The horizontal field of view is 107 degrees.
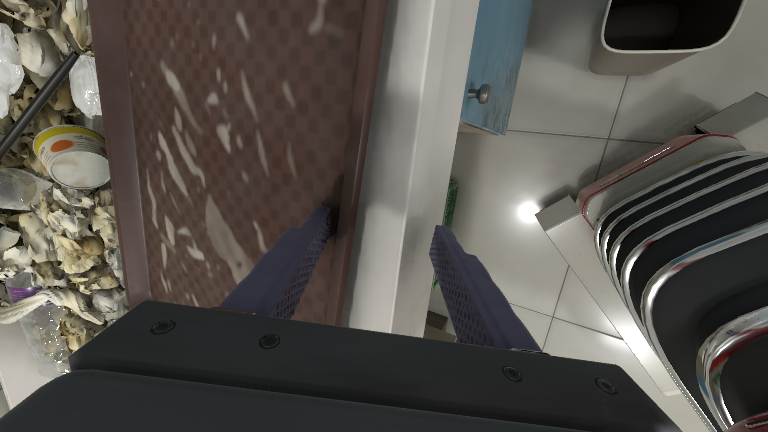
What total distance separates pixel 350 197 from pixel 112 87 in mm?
288

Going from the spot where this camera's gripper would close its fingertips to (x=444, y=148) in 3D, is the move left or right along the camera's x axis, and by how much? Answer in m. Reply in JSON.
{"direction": "right", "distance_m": 0.049}

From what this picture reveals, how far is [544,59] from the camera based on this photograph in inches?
34.00

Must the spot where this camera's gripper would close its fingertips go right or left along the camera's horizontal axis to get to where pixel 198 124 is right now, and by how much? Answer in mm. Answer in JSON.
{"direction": "left", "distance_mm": 160}

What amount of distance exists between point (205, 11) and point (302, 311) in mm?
245

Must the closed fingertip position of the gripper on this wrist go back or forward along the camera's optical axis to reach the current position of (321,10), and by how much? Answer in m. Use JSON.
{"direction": "back", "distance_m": 0.033}

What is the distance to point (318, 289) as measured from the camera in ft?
0.740

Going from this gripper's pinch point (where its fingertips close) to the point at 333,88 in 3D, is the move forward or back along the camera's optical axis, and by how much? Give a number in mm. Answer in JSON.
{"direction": "back", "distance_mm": 25}

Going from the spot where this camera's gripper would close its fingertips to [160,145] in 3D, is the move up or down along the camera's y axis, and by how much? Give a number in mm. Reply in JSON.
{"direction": "up", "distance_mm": 81}

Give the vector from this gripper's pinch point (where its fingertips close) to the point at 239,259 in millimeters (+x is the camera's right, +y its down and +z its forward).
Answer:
(-131, 29, 55)

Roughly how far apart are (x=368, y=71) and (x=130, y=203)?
32.4cm

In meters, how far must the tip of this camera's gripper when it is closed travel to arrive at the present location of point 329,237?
0.038

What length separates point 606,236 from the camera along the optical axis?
23.62 inches

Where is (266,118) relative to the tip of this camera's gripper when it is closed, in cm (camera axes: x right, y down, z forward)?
(-8.5, -8.3, 0.5)

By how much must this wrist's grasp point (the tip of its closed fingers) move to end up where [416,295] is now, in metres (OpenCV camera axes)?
(0.030, 0.057, 0.039)

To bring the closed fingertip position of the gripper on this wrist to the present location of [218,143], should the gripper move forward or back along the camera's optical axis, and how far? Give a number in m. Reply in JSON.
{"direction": "forward", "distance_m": 0.035}

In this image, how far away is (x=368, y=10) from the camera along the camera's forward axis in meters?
0.143

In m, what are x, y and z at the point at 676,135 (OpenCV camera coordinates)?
(0.780, -0.215, 0.768)

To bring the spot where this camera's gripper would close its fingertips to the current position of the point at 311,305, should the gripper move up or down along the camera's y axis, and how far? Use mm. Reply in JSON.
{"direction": "down", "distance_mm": 61}

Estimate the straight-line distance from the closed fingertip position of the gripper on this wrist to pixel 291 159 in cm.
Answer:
8.4
